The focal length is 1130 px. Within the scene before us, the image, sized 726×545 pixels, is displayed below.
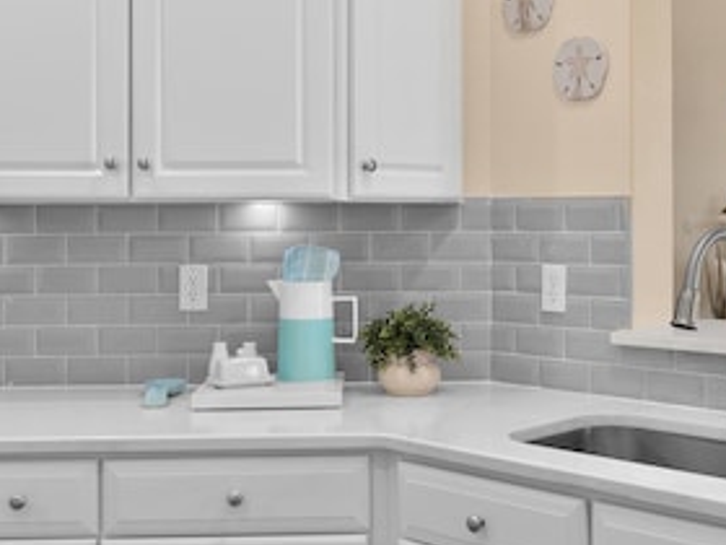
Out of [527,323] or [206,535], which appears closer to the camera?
[206,535]

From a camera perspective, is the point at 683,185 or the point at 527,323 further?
the point at 683,185

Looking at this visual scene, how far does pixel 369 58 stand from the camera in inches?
105

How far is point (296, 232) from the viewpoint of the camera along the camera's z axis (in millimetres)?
2971

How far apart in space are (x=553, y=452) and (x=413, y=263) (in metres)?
0.96

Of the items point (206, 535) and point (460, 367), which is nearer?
point (206, 535)

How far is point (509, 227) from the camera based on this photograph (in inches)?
114

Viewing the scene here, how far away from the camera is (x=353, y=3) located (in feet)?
8.64

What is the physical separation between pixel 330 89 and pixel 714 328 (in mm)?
1118

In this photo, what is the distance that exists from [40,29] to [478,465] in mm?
1402

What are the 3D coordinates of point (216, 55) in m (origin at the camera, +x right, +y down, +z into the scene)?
(-0.34, -0.50, 2.61)

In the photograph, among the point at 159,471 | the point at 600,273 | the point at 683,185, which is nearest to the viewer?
the point at 159,471

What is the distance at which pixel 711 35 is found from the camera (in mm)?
7418

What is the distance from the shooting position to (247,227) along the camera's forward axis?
2.96 metres

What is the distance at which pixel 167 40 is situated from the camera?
8.54 feet

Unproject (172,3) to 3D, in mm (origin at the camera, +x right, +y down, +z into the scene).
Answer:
(-438, -620, 2599)

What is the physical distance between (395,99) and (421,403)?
0.73 m

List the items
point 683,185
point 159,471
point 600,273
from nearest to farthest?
point 159,471 < point 600,273 < point 683,185

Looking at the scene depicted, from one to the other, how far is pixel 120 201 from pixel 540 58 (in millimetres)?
1085

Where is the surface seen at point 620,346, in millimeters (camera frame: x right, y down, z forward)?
(614, 175, 2666)

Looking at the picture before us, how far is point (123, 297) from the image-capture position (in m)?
2.96

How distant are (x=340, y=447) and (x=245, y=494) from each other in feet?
0.70

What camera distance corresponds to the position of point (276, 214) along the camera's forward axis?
2961mm
